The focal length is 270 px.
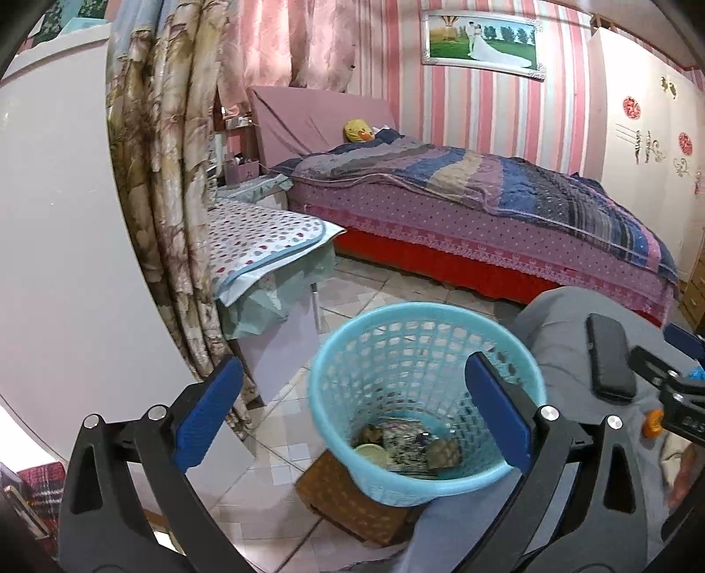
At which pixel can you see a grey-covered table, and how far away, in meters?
(568, 326), 0.306 meters

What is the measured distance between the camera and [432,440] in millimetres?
369

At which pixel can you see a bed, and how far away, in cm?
(463, 211), 100.2 cm

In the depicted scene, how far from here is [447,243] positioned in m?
1.104

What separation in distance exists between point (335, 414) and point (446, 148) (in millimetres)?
2467

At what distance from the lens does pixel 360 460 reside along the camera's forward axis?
0.177 m

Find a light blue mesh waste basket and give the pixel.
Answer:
[422, 347]

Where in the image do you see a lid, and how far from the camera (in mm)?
(373, 455), 355 mm

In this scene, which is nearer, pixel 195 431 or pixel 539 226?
pixel 195 431

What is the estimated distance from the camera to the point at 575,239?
2.582ft

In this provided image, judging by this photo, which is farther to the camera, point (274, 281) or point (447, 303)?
point (447, 303)

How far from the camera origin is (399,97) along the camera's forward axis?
2.538 m

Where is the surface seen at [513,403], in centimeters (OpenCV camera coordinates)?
(5.1, 3.9, 6.8)

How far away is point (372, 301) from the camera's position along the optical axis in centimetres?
118.0

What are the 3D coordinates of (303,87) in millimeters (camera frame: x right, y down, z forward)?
(-342, -1361, 1549)

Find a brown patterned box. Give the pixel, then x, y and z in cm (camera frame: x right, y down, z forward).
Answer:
[347, 503], at (-0.7, 33.3, 30.7)

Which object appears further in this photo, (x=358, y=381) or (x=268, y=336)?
(x=268, y=336)

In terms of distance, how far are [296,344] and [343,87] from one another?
7.065ft

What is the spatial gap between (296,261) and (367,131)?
1.763 metres

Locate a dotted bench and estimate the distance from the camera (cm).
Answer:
(264, 246), 56.4 cm

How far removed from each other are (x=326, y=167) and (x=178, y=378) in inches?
45.89

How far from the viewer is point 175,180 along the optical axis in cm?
29.3

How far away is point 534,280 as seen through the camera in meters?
0.958
